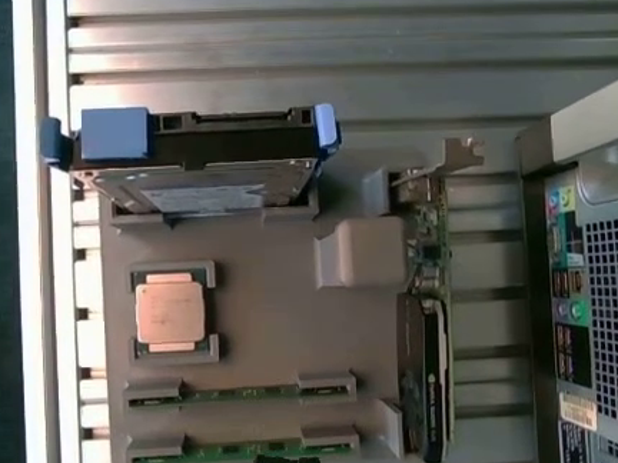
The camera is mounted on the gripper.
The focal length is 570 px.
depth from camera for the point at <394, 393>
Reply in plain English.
The point at <394, 393> sits about 372 mm away.

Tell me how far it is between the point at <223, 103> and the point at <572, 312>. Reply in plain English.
Roughly 262 mm in a straight line.

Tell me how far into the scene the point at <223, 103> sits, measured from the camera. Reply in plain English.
388 mm, roughly.

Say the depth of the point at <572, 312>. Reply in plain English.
Roughly 358 mm from the viewpoint.

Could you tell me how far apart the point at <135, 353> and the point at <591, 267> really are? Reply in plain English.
They're about 281 mm apart.

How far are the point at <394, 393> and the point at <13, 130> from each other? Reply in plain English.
About 1141 mm.

